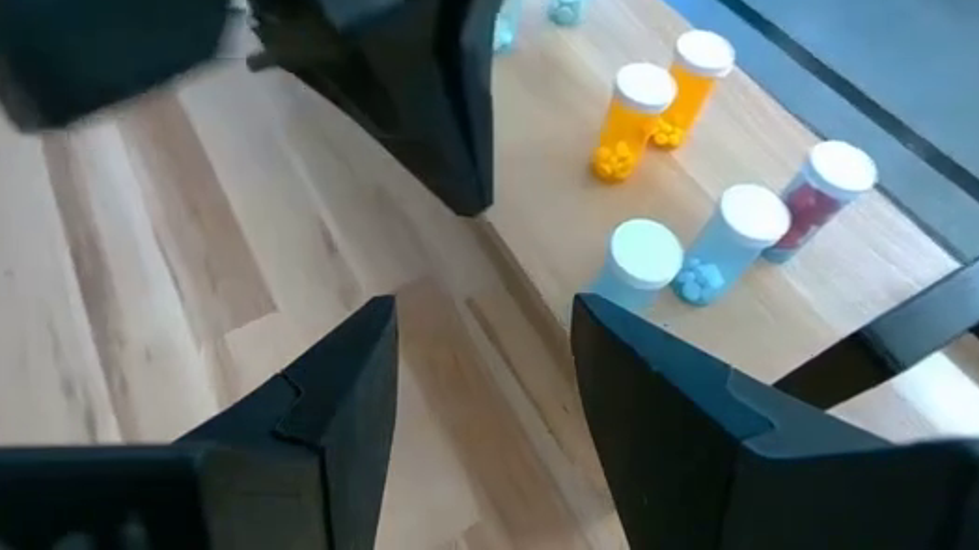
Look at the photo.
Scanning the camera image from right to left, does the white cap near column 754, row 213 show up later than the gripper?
no

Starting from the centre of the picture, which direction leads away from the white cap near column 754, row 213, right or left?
left

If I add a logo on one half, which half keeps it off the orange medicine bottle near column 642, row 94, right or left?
left

